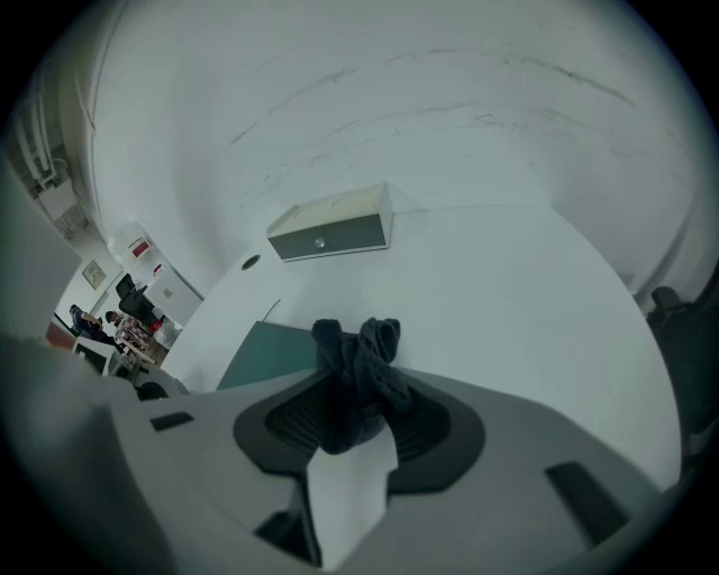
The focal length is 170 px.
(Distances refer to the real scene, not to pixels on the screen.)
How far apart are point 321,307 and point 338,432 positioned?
156mm

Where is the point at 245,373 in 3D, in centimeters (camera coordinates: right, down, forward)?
(-14.4, 11.0, 17.4)

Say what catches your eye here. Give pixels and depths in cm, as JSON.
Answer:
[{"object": "dark cloth", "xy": [357, 370], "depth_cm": 9.0}]

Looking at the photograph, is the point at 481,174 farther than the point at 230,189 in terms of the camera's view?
No

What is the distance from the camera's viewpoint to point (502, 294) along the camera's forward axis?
0.503 ft

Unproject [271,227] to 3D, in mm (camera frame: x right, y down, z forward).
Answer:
(-186, -121, 319)

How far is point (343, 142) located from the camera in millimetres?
261

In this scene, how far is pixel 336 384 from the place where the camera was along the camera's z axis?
95 millimetres

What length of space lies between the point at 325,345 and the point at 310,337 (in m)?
0.091

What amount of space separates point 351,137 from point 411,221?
0.646 ft

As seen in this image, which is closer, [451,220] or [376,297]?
[376,297]

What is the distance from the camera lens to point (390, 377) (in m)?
0.082

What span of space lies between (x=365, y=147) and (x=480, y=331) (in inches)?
13.43

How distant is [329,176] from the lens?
12.58 inches

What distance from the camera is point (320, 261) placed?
0.310 m

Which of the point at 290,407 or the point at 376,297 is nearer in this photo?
the point at 290,407

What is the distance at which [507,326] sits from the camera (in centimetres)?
13.0

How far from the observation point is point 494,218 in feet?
0.812
